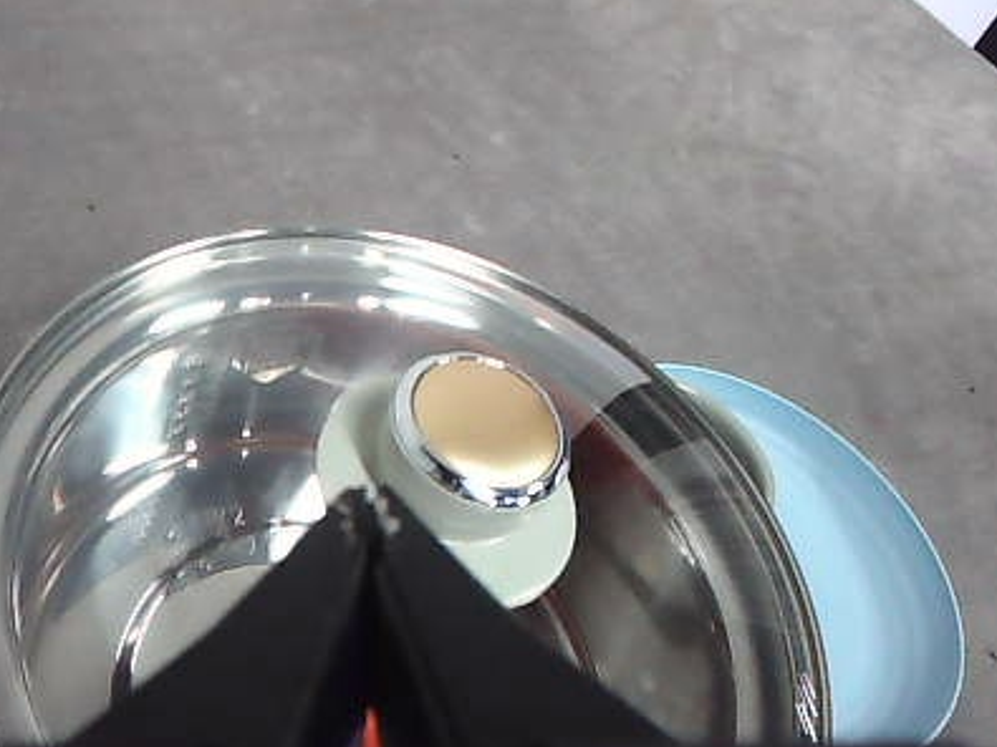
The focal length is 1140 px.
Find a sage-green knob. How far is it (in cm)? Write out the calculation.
Position in the image: (480, 442)
Edge pixels: (350, 389), (574, 525)
Apparent span = sqrt((574 - 350)^2 + (525 - 389)^2) = 262 px
Real span ≈ 6.6 cm
Distance = focal length * real span / apparent span = 1140 * 6.6 / 262 = 28.7 cm
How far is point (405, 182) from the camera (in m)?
0.645
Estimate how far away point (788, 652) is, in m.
0.327
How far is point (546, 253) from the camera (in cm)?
63.8
